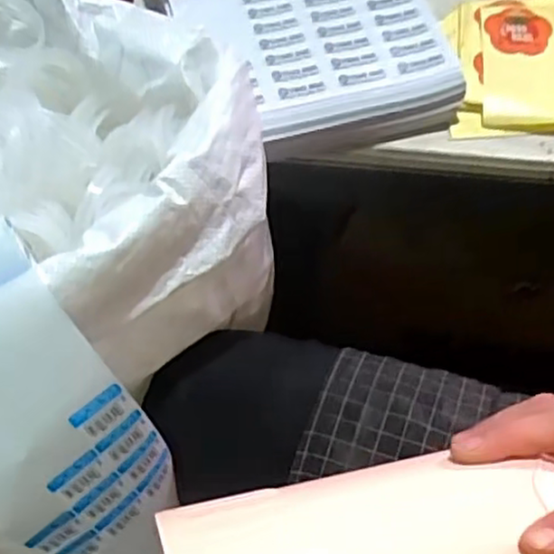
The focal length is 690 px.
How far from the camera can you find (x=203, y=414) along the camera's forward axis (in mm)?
462

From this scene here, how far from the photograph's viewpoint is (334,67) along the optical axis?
1.939 feet

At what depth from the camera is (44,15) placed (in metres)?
0.551

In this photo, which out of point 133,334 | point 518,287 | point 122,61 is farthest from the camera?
point 518,287

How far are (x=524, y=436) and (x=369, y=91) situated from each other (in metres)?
0.333

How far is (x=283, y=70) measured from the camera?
0.591m

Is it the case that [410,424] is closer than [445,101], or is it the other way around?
[410,424]

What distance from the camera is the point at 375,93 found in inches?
22.54

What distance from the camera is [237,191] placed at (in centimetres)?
45.1

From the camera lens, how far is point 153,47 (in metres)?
0.515

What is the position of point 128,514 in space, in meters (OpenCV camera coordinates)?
(-0.100, 0.161, 0.441)

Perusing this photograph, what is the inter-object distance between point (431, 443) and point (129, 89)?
32.8 centimetres

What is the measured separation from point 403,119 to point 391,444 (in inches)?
10.50

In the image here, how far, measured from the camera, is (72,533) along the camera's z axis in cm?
41.6

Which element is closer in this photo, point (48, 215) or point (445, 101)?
point (48, 215)

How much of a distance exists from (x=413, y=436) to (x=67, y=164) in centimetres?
29.9

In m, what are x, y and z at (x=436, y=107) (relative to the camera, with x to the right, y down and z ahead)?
(0.125, -0.125, 0.583)

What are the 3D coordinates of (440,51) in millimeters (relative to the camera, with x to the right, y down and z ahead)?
(128, -169, 591)

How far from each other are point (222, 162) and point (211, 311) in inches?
4.10

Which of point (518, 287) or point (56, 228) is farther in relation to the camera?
point (518, 287)

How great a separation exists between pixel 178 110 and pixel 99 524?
11.31 inches

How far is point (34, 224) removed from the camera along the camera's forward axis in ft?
1.531

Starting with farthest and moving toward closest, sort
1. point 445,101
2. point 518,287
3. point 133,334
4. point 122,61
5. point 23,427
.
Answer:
point 518,287, point 445,101, point 122,61, point 133,334, point 23,427
